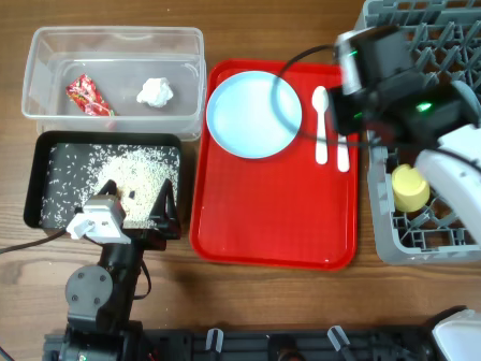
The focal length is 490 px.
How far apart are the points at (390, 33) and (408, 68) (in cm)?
4.3
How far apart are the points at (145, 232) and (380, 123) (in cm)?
35.5
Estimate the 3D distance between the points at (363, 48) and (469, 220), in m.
0.213
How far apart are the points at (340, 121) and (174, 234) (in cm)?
28.7
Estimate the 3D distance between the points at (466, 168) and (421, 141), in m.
0.048
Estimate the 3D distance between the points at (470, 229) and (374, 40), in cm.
21.5
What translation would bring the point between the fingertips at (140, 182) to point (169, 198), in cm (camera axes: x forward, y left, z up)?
-1.8, -4.8, -2.4
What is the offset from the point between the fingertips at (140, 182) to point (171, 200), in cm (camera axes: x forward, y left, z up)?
-2.0, -5.1, -2.7
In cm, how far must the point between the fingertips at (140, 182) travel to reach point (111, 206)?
6.3
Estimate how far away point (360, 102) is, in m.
0.606
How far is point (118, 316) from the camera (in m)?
0.646
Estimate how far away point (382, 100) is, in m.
0.532
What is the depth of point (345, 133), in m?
0.664
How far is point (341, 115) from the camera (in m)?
0.658
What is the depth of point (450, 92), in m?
0.492
